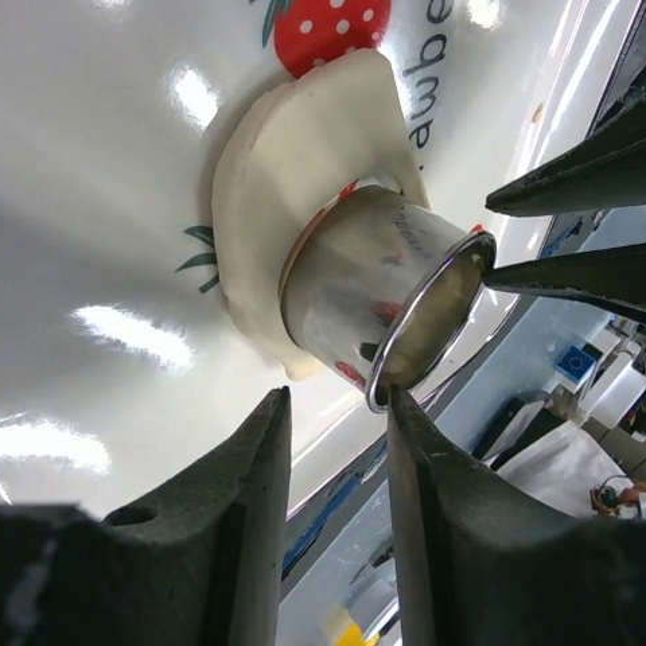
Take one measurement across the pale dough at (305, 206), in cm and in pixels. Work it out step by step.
True size: about 7.1 cm
Edges: (232, 317), (392, 76)
Size in pixels = sqrt((392 - 232)^2 + (317 - 76)^2) = 289 px
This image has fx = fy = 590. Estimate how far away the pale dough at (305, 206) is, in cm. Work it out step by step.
Depth = focal length * true size / size in pixels = 590 * 7.1 / 289 = 14.5 cm
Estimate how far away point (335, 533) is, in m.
0.389
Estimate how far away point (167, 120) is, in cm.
10.8
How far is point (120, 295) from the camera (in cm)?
12.5
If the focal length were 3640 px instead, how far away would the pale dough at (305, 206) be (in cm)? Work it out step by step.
Depth = focal length * true size / size in pixels = 3640 * 7.1 / 289 = 89.4 cm
